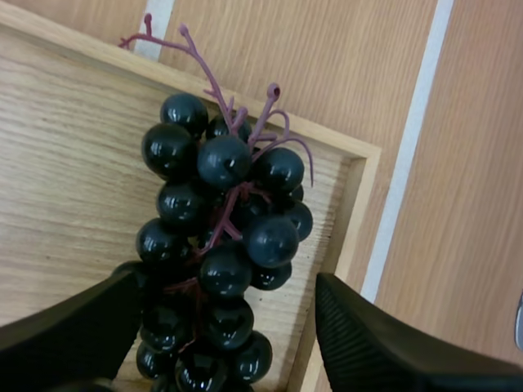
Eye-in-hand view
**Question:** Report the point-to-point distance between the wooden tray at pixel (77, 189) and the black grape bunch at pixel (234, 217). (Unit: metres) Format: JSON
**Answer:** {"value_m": 0.075}

